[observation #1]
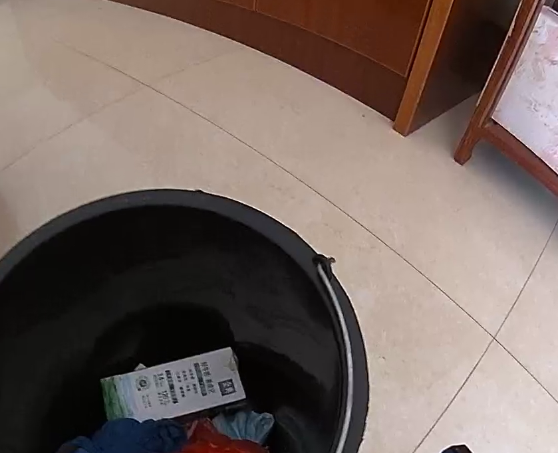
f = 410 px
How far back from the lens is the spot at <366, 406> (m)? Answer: 0.181 meters.
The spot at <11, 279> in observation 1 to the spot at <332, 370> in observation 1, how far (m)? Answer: 0.208 meters.
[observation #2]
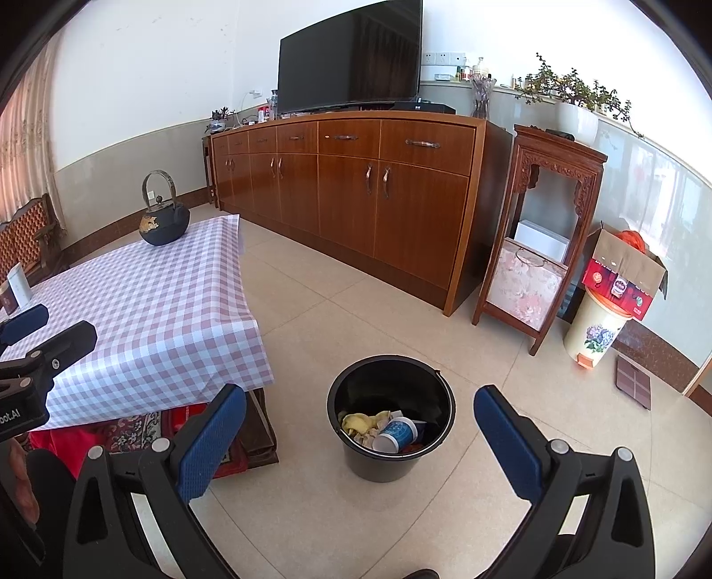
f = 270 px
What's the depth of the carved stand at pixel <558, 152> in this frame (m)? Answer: 0.548 meters.
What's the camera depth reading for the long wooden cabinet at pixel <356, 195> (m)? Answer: 1.139 meters.
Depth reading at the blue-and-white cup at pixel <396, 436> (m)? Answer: 0.486 meters.
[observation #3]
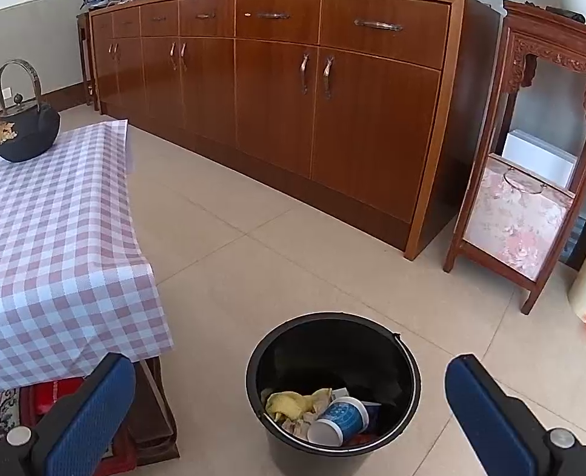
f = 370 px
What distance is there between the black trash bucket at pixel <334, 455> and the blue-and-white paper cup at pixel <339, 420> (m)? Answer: 0.096 meters.
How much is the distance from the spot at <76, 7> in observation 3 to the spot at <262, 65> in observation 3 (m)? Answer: 2.207 meters.
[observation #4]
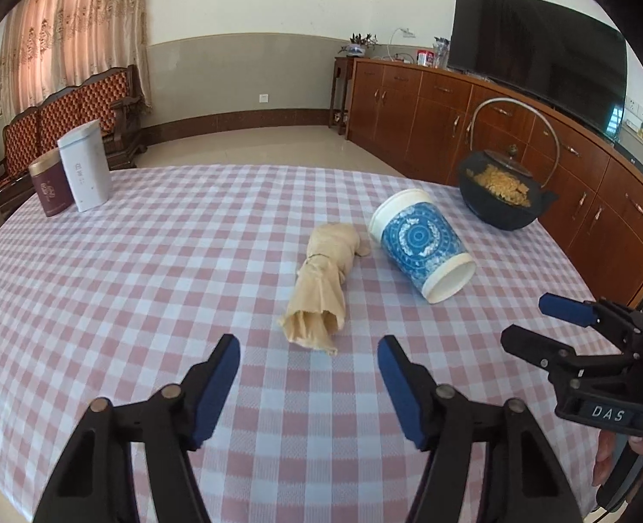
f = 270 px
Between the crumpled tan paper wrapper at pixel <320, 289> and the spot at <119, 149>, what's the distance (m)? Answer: 1.918 meters.
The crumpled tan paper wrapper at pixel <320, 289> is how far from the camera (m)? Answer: 0.150 meters.
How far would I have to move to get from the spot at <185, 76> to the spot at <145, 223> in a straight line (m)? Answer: 2.298 meters.
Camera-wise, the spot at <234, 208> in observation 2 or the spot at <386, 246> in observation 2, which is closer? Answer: The spot at <386, 246> in observation 2.
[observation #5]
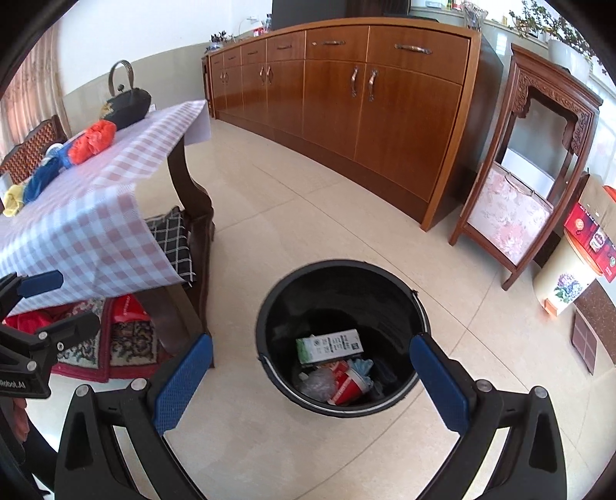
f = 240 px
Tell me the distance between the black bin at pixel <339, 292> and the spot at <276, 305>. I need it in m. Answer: 0.130 meters.
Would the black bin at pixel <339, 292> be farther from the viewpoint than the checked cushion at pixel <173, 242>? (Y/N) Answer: N.
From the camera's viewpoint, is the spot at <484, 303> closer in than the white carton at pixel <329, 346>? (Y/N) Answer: N.
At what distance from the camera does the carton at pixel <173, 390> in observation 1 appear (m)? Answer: 0.336 meters.
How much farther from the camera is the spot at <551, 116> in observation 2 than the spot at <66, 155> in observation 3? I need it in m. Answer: 0.158 meters.
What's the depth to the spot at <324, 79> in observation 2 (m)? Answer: 1.206 meters.
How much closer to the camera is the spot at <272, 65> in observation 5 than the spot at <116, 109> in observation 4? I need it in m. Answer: 0.176 meters.
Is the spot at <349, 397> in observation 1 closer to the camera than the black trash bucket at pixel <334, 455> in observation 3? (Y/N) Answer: Y.
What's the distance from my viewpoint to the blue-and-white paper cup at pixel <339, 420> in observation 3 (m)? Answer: 0.483 meters.
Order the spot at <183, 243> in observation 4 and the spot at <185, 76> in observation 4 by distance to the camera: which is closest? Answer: The spot at <183, 243> in observation 4.
